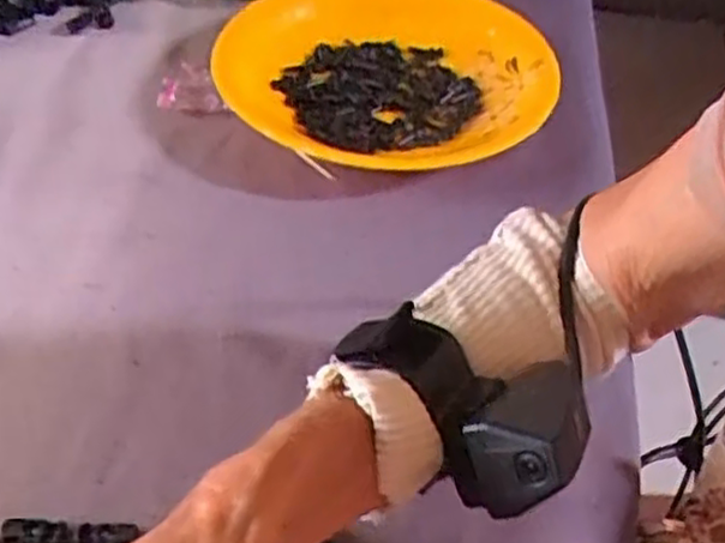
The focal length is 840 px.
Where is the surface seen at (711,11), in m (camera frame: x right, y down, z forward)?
(0.717, -0.532, 1.762)

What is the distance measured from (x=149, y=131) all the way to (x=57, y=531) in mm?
313

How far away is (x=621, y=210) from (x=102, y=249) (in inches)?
12.93

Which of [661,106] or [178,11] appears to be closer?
[178,11]

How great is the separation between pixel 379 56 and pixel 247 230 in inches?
8.87

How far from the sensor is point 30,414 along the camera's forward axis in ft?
1.43

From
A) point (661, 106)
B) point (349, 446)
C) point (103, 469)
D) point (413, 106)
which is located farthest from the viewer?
point (661, 106)

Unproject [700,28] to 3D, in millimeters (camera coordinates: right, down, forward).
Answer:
(698, -500, 1766)

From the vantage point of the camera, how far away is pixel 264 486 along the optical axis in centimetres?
23.0

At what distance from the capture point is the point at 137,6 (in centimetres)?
72.0

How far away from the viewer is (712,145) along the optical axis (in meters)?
0.28

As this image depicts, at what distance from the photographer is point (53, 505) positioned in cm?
39.3

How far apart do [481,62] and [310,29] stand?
0.14 m

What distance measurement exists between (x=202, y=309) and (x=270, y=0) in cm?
31.9

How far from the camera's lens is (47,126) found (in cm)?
60.8

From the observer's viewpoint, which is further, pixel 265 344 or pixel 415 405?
pixel 265 344

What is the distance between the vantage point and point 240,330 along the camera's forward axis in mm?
476

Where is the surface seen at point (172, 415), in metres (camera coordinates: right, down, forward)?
(-0.101, 0.076, 0.438)

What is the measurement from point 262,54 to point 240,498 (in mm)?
487

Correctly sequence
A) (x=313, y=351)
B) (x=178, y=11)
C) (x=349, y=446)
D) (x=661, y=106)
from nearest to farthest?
1. (x=349, y=446)
2. (x=313, y=351)
3. (x=178, y=11)
4. (x=661, y=106)

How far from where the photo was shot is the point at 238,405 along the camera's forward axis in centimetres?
44.3

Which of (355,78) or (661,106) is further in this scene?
(661,106)

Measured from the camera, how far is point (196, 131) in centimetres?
61.5
